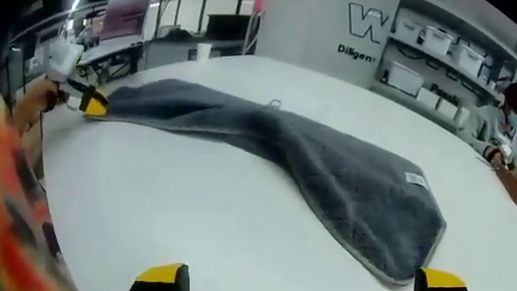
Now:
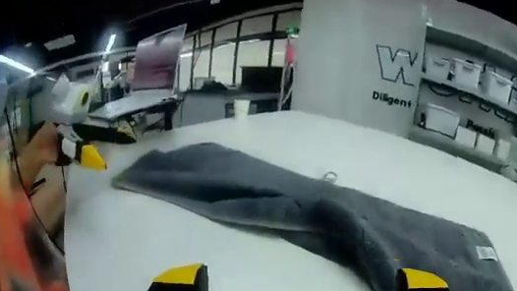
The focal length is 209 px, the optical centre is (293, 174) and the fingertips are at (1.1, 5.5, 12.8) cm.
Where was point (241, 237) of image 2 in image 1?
[191, 141]
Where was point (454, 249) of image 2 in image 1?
[381, 167]
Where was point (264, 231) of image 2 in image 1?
[211, 137]
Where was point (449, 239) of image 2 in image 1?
[378, 160]
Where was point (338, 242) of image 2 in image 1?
[273, 146]
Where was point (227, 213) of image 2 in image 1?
[181, 124]
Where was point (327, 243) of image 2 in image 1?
[263, 145]
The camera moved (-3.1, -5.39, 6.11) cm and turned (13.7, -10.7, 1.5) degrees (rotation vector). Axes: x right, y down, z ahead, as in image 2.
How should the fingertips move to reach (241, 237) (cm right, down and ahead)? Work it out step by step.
Match in image 1: (191, 141)
Lens distortion: too large to triangulate
Depth by eye ≈ 25.0 cm
Right of the camera ≈ -6.6 cm
Down from the camera ≈ 7.9 cm
From the fingertips = (right, down, depth) − fingertips = (-6.6, 7.9, 25.0) − (1.1, 5.5, 12.8) = (-7.7, 2.4, 12.2) cm
Would the fingertips close on that exact spot? no
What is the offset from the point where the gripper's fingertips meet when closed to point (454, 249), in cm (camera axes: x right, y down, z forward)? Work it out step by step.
Match in image 1: (381, 167)
Lens distortion: too large to triangulate
Depth by eye ≈ 22.5 cm
Right of the camera ≈ 23.8 cm
Down from the camera ≈ 11.0 cm
From the fingertips = (right, down, depth) − fingertips = (23.8, 11.0, 22.5) − (1.1, 5.5, 12.8) = (22.7, 5.5, 9.7) cm
Would the fingertips close on that exact spot? no
